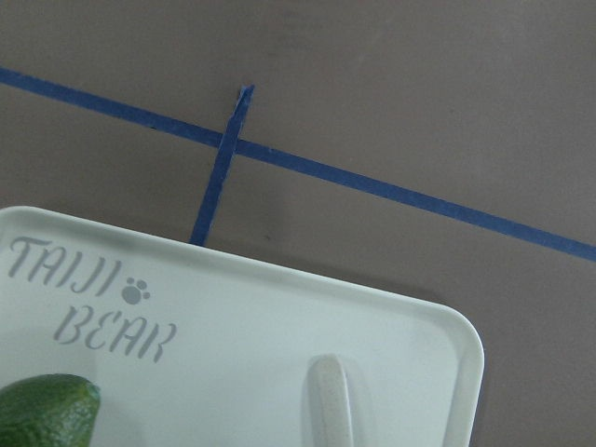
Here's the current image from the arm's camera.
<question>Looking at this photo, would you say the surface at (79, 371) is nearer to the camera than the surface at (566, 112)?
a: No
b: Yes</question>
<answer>b</answer>
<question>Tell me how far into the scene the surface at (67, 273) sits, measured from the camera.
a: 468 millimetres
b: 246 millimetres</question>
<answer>b</answer>
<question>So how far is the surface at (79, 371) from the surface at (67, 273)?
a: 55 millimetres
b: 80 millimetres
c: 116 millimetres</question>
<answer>a</answer>
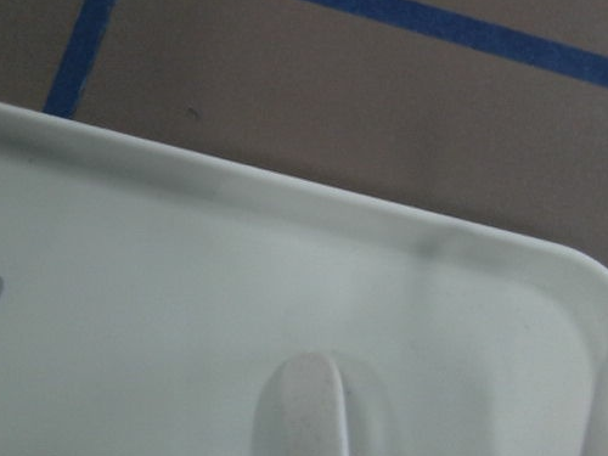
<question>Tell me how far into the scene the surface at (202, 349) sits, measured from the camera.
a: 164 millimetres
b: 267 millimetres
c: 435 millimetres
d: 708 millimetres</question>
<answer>a</answer>
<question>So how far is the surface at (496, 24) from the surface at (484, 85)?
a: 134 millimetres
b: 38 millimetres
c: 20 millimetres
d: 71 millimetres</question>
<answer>c</answer>
